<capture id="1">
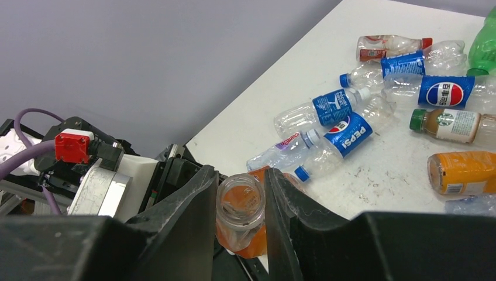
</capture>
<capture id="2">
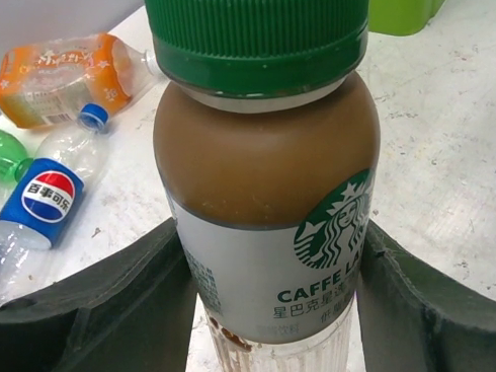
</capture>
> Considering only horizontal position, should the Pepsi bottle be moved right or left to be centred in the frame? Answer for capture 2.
Right
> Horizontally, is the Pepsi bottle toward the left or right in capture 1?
Right
